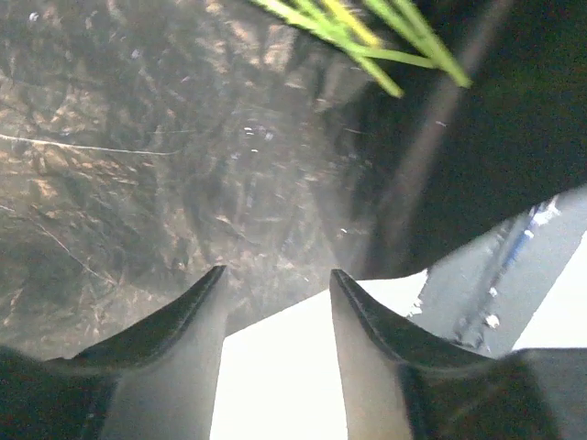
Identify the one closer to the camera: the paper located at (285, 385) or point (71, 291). point (71, 291)
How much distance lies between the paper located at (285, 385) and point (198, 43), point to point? approximately 10 in
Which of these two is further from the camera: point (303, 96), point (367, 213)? point (367, 213)
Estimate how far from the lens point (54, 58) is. approximately 8 in
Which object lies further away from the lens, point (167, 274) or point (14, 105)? point (167, 274)
